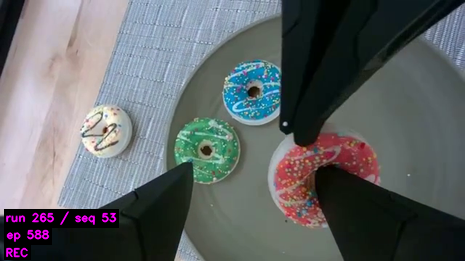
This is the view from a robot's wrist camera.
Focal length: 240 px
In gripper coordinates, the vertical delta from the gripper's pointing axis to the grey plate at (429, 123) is 1.1 centimetres up.
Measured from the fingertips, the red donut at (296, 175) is 2.1 centimetres away.
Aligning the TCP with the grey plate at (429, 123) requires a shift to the right.
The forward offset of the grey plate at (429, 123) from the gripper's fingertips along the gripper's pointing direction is 4.4 centimetres.
